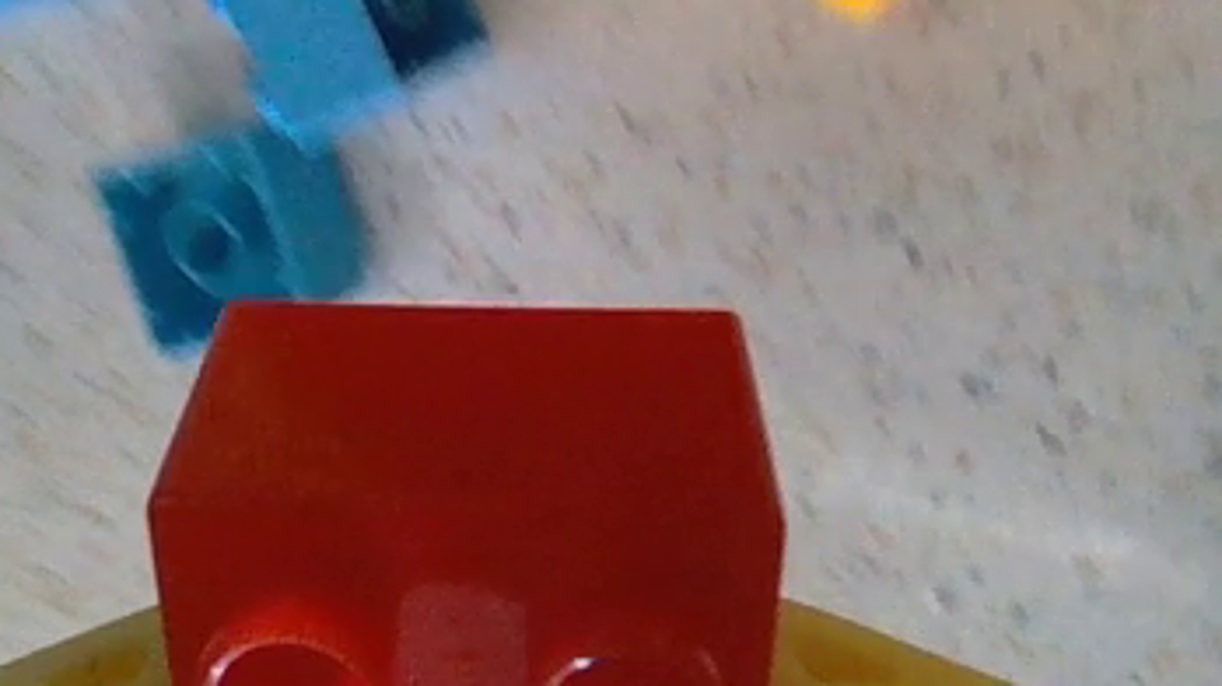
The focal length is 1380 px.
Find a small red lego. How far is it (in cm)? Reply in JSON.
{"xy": [470, 540], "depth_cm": 6.5}
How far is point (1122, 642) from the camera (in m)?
0.194
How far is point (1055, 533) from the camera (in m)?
0.193
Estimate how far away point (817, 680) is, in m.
0.077
